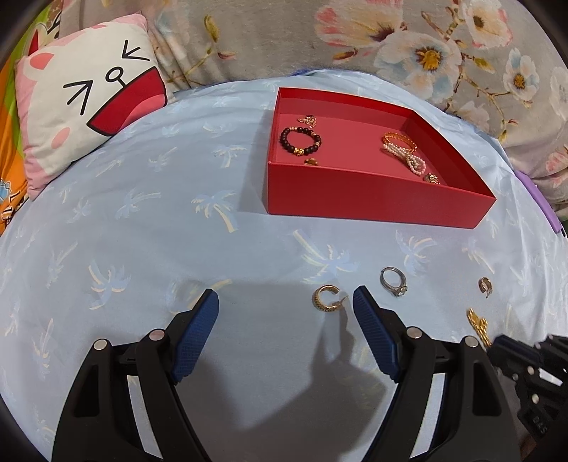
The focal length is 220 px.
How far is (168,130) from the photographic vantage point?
0.916 ft

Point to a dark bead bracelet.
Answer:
[300,141]

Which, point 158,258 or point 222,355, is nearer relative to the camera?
point 222,355

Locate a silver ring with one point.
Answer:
(393, 281)

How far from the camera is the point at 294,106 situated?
1.030ft

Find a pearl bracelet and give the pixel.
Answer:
(408, 156)

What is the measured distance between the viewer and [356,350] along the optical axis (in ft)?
0.357

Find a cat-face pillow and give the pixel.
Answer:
[89,100]

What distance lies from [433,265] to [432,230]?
0.045 meters

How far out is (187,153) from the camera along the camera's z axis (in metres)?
0.240

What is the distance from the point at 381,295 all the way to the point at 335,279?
35 millimetres

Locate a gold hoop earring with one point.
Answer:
(327, 299)

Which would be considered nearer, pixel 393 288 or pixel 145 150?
pixel 393 288

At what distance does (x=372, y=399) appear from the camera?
0.288 ft

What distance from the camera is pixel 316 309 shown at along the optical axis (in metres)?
0.126

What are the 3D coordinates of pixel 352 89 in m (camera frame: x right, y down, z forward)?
(0.133, -0.275, 0.347)

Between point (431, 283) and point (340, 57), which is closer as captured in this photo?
point (431, 283)

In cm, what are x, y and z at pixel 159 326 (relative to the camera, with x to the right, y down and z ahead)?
(-7.7, 5.9, 10.9)

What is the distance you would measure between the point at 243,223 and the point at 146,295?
91 millimetres

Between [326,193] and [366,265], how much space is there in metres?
0.061

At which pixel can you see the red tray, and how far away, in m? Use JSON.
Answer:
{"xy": [373, 199], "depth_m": 0.160}

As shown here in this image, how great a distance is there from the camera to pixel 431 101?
380mm

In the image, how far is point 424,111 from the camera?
0.342 meters
